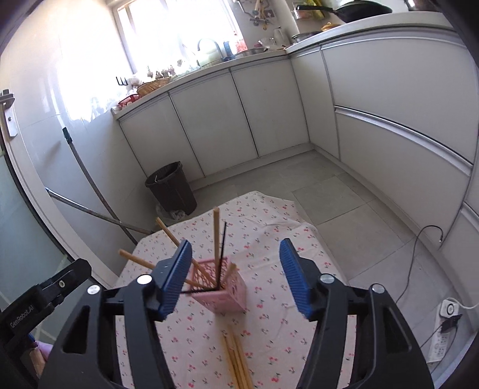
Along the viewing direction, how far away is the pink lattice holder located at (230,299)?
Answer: 0.270 meters.
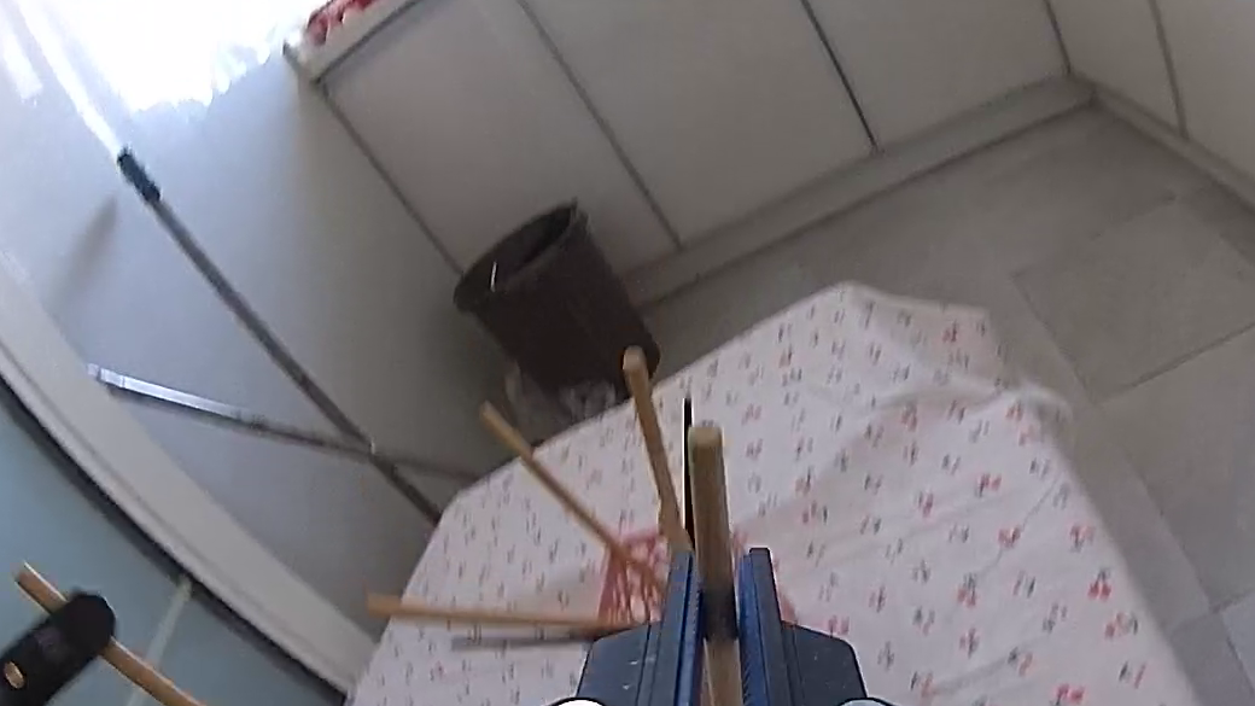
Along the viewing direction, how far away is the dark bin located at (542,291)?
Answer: 1.089 meters.
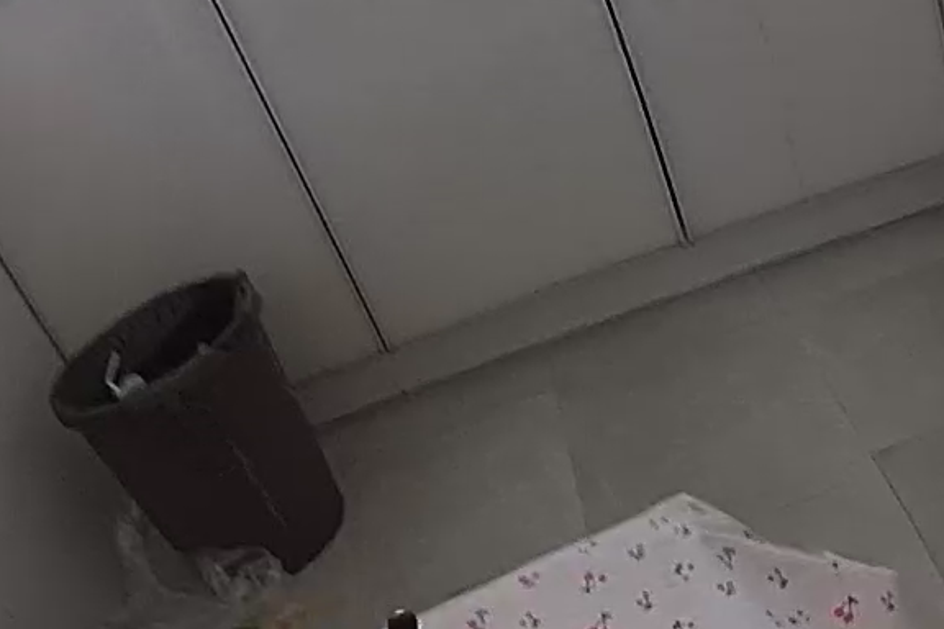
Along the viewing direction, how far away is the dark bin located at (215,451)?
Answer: 1.034 meters.
